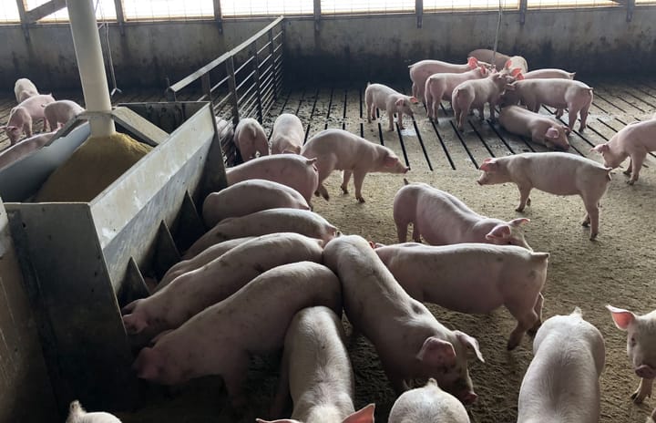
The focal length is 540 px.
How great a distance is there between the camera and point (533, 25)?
8.37 m

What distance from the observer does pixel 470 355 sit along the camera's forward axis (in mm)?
2311

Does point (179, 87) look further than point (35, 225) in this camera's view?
Yes

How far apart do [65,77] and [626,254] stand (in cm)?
863

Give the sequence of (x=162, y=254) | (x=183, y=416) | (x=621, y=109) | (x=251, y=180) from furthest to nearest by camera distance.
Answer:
(x=621, y=109), (x=251, y=180), (x=162, y=254), (x=183, y=416)

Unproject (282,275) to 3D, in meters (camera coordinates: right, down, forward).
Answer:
(-0.17, 0.24, 2.05)

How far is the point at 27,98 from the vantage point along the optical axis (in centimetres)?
626

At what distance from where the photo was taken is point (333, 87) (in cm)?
834

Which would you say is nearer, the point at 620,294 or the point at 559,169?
the point at 620,294

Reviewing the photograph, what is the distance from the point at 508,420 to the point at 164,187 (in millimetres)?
1684

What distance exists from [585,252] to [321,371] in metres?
2.10

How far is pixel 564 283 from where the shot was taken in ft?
9.28

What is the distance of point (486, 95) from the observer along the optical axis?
5.89 meters

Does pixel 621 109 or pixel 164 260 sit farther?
pixel 621 109

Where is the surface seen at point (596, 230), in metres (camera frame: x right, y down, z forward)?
(1.63, 0.11, 3.30)

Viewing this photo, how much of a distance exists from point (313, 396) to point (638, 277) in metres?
2.08

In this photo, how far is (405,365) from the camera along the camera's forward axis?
1869mm

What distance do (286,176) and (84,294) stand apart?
1729 millimetres

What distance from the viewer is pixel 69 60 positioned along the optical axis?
875cm

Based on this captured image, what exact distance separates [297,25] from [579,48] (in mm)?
4411

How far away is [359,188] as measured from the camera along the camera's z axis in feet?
13.1

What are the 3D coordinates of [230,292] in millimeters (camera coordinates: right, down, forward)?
(-390, 321, 2158)

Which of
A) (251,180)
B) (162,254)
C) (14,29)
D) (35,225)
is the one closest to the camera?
(35,225)
